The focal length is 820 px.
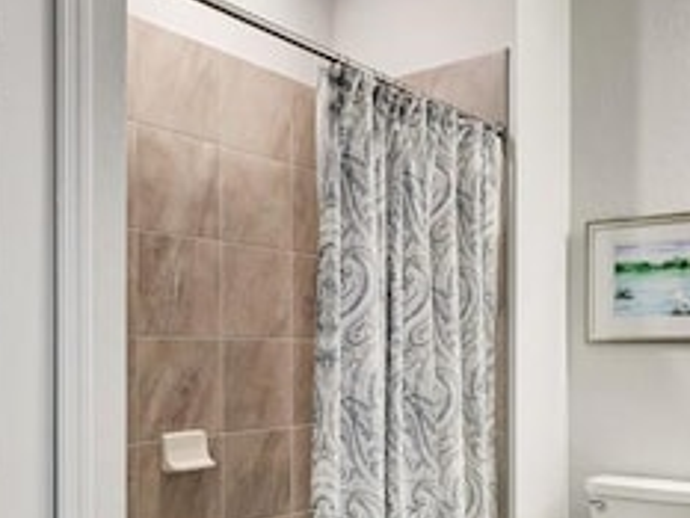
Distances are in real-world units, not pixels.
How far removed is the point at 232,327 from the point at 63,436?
1.30 metres

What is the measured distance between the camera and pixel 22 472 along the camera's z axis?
1339 millimetres

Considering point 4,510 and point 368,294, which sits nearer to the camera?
point 4,510

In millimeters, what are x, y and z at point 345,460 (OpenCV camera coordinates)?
(7, 509, 2007)

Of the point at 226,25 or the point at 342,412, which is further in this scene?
the point at 226,25

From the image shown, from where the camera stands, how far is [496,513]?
2543 millimetres

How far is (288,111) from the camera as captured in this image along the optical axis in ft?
9.71

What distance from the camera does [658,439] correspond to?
2.63m

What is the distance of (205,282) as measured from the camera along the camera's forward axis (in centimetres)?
260

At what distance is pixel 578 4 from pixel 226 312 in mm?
1672

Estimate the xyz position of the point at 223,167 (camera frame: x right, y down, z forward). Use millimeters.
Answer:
(-371, -274, 2707)

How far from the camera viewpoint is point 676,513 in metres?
2.37

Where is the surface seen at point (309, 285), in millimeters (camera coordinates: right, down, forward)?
(-114, 110, 2972)

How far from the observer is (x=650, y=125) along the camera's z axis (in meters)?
2.78

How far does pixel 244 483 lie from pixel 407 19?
174 centimetres

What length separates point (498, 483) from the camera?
2.60 meters

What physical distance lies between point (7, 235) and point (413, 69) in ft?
6.36

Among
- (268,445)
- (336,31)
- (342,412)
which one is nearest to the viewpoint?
(342,412)

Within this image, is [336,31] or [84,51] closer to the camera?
[84,51]

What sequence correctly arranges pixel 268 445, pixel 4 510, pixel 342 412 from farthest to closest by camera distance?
1. pixel 268 445
2. pixel 342 412
3. pixel 4 510

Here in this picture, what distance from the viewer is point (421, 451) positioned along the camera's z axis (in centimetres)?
225

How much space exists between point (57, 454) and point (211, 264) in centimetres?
129

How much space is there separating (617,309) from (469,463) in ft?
2.62
